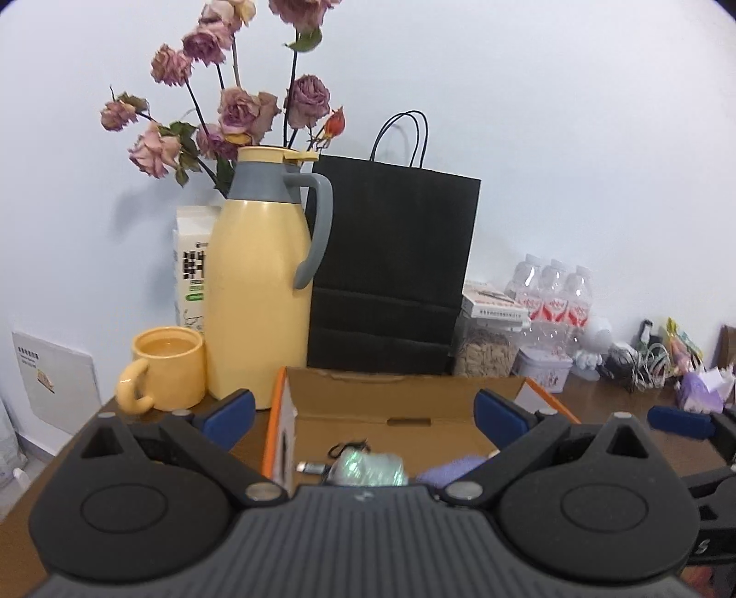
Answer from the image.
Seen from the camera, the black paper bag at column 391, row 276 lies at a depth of 52.0 cm.
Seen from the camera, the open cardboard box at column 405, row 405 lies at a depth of 41.9 cm.
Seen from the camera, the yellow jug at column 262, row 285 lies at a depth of 36.7 cm.
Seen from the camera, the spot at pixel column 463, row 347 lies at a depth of 54.2 cm.
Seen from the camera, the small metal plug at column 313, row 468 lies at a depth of 31.5 cm.
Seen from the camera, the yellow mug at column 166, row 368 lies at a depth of 34.5 cm.
